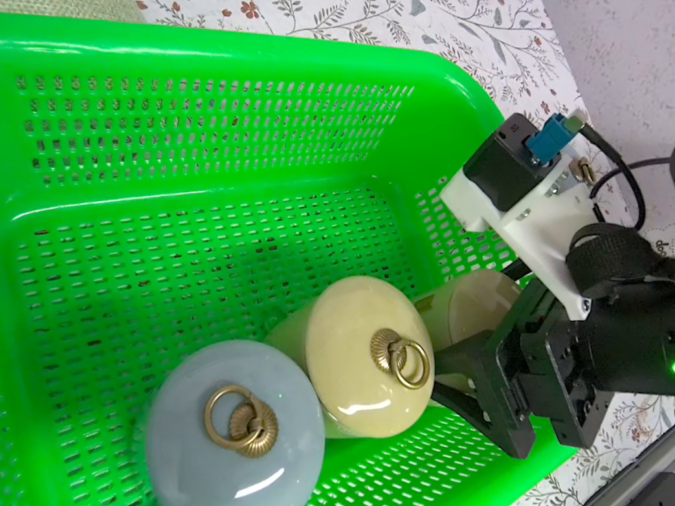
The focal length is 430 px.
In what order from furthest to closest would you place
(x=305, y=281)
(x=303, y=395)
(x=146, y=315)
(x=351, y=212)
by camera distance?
(x=351, y=212)
(x=305, y=281)
(x=146, y=315)
(x=303, y=395)

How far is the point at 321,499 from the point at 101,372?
0.454ft

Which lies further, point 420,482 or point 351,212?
point 351,212

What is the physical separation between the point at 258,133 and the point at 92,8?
0.10 metres

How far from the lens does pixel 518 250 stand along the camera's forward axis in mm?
204

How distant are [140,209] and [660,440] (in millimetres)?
560

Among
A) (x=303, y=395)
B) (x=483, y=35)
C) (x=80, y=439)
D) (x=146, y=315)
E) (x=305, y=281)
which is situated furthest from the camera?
(x=483, y=35)

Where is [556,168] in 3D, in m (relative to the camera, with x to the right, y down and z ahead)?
(0.099, -0.035, 0.206)

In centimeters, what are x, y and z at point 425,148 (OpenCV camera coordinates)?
(6.7, -7.5, 35.3)

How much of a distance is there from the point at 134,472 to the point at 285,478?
108 millimetres

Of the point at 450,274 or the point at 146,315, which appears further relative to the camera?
the point at 450,274

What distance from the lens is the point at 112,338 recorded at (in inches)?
9.50

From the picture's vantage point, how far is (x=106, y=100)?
0.708 ft

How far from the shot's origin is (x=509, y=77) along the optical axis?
1.794ft

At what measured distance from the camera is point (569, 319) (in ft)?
0.68

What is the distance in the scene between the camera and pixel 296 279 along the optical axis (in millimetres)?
311

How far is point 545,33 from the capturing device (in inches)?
24.24

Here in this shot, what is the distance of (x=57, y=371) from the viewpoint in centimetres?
22.1

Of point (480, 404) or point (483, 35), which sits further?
point (483, 35)

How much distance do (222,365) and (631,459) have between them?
46.0cm

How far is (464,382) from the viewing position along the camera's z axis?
0.802 feet

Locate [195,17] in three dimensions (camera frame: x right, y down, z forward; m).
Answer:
(-0.110, -0.167, 0.350)

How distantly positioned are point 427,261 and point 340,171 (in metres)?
0.10
